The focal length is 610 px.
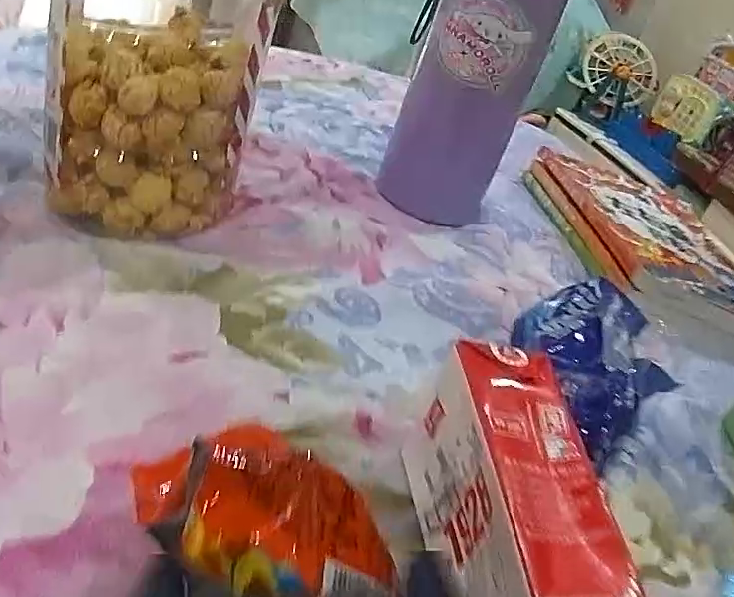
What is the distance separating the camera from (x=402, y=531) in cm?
16.0

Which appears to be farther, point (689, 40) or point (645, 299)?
point (689, 40)

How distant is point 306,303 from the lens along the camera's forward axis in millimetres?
234

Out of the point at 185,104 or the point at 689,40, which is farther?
the point at 689,40

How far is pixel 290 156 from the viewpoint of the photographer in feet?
1.110

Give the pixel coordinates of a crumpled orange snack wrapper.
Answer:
[288, 528]

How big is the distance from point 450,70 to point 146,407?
20.8 centimetres

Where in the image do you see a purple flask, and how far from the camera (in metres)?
[477, 62], 0.273 metres

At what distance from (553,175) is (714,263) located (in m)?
0.133

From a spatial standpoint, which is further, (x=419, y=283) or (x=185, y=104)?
(x=419, y=283)

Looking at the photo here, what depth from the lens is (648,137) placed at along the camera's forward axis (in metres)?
1.544

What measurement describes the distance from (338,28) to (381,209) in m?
1.738

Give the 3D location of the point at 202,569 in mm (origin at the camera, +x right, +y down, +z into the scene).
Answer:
(-29, 47, 97)

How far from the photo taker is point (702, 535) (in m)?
0.202

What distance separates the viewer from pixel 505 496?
4.70 inches

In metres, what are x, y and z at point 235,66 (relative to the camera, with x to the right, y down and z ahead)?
(-0.045, -0.087, 0.213)

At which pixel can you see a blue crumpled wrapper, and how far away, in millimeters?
[596,350], 184 millimeters

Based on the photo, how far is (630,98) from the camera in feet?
5.437

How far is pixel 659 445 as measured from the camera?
0.786 ft
